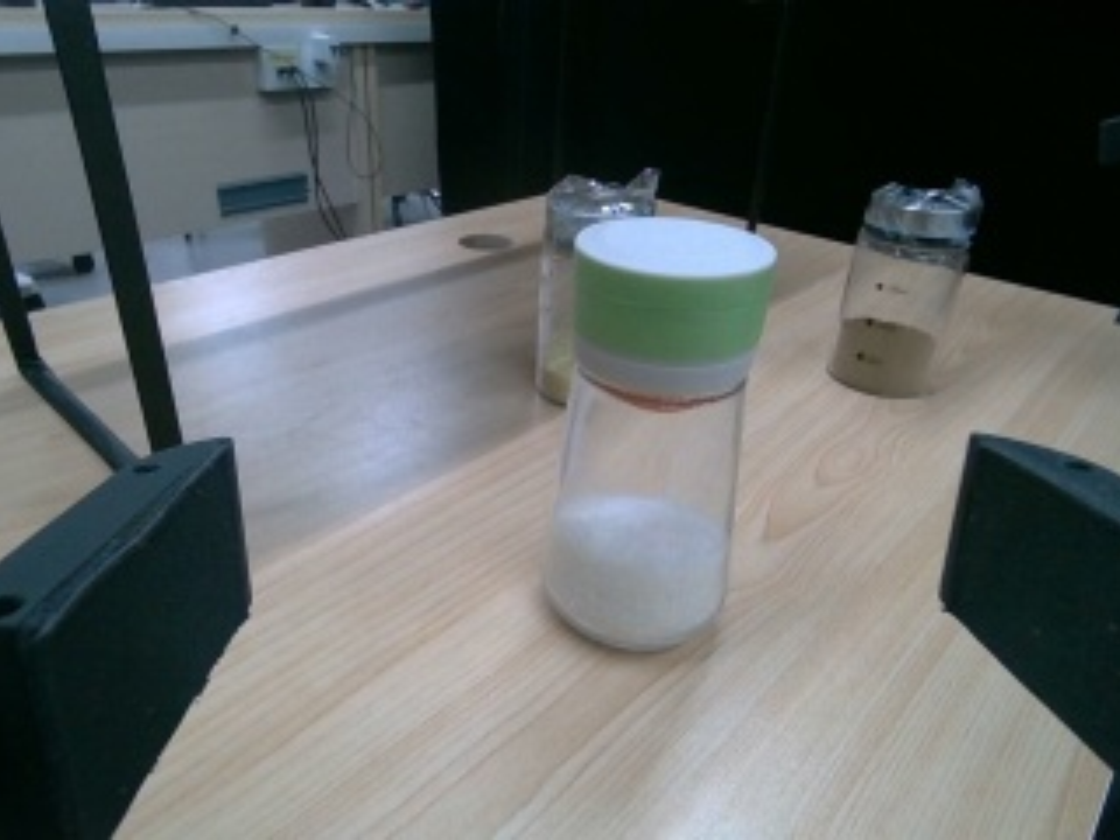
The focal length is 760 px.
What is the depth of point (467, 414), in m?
0.450
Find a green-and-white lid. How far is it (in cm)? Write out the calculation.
Location: (673, 278)
Edges: (577, 297), (765, 316)
Size in pixels = √((765 - 577)² + (316 - 297)²) = 189 px
True size ≈ 5.7 cm
Distance = focal length × true size / size in pixels = 760 × 5.7 / 189 = 22.9 cm
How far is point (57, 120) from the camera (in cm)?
143.7
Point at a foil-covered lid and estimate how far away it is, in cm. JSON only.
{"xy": [915, 215], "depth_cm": 44.7}
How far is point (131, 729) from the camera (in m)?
0.069
